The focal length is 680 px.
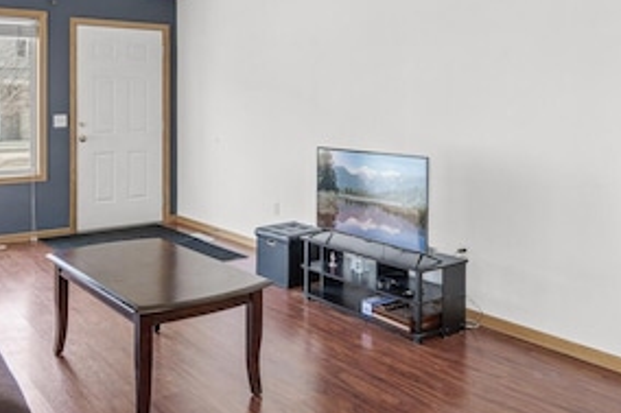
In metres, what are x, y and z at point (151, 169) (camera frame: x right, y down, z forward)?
(-1.59, -0.39, 6.78)

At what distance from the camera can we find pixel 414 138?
4.31 metres

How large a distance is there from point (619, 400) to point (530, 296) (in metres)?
0.77

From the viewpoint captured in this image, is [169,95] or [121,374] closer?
[121,374]

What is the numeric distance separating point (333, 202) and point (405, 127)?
2.23 ft

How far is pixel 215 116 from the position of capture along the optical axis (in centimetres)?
625

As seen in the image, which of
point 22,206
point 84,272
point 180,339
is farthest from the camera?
point 22,206

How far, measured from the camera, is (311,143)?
17.0 feet

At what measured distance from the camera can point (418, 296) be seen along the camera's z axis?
367cm

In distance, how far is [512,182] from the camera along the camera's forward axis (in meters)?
3.77

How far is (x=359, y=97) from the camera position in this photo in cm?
468

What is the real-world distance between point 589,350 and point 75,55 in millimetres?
4857

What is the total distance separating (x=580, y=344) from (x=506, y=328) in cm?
43

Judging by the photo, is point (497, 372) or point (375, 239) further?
point (375, 239)

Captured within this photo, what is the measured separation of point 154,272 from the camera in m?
3.17

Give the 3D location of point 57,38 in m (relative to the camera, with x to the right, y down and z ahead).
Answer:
(-2.30, -1.53, 5.98)

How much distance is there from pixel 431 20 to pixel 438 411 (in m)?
2.27

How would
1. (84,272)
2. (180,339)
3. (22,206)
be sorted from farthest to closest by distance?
(22,206), (180,339), (84,272)

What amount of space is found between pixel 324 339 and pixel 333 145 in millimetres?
1664

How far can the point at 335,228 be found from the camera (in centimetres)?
424

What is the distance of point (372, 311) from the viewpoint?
13.1 ft

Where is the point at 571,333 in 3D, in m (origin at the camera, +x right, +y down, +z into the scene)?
(1.32, 0.62, 3.60)

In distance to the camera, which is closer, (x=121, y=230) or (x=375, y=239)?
(x=375, y=239)
